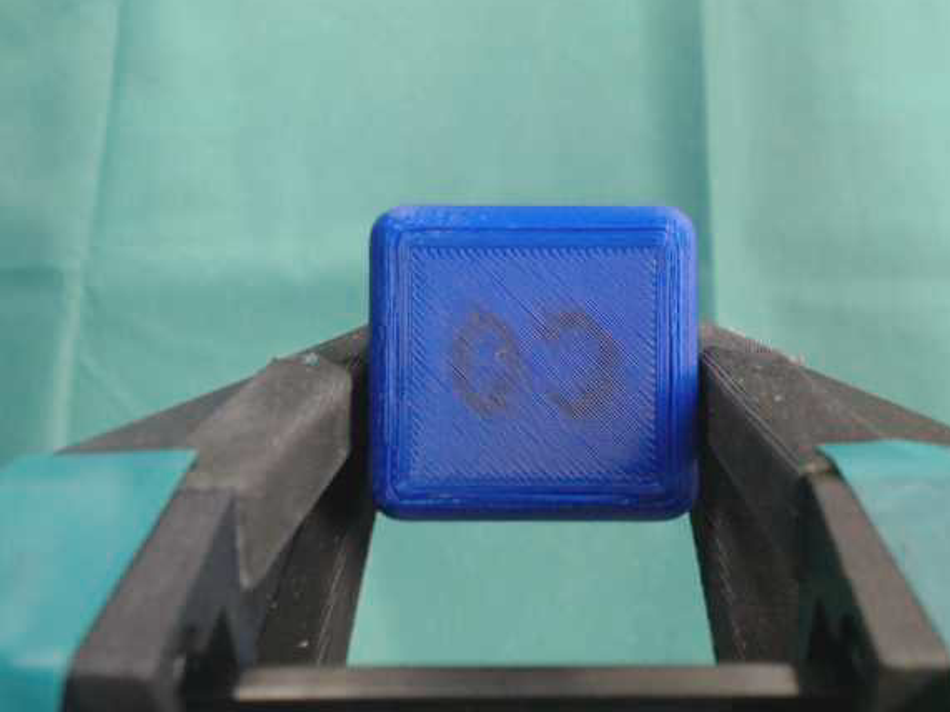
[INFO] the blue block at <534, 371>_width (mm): 42
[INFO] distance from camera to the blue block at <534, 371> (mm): 136
